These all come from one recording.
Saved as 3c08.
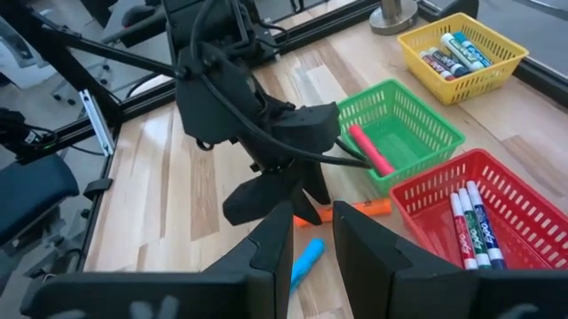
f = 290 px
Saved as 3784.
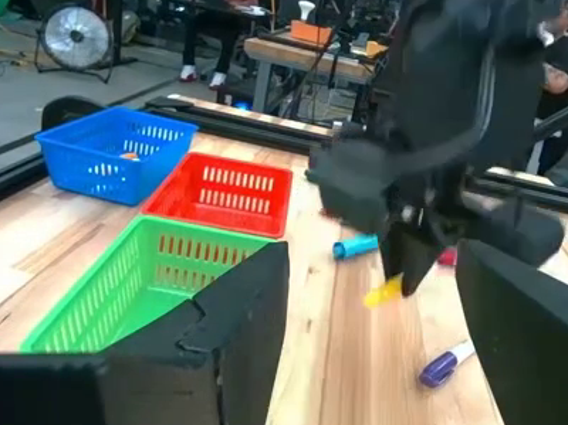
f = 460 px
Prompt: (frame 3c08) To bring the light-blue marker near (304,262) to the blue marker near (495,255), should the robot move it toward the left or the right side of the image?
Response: right

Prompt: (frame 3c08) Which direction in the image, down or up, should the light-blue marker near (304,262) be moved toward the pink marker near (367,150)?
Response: up

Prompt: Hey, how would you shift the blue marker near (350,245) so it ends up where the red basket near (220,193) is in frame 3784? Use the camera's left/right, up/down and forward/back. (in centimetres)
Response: 14.1 centimeters left, 5.2 centimeters up and 4.1 centimeters forward

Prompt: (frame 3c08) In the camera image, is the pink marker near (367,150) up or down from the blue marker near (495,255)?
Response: up

